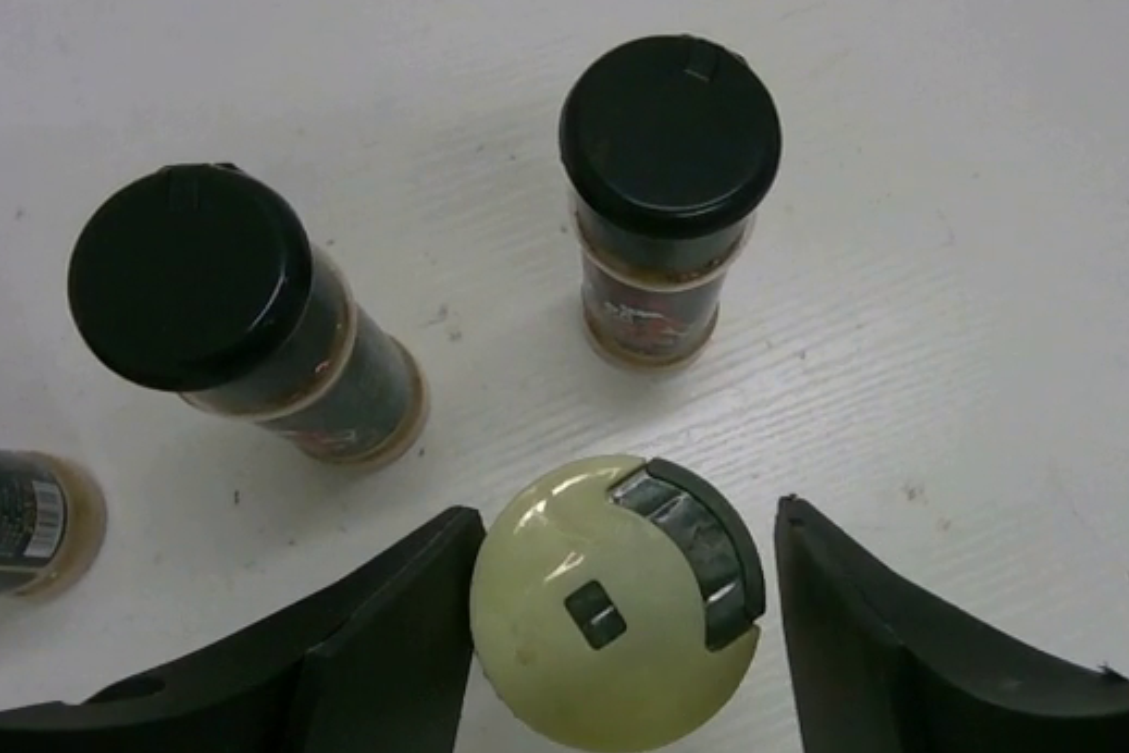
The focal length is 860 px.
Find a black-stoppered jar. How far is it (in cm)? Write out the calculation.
Location: (668, 122)
Endpoints: (573, 202), (760, 202)
Size in pixels = 760 - 573 = 187 px
True size ≈ 3.4 cm
Distance = focal length · true size / size in pixels = 860 · 3.4 / 187 = 15.6 cm
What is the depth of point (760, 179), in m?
0.155
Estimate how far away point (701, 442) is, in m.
0.248
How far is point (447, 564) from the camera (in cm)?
12.4
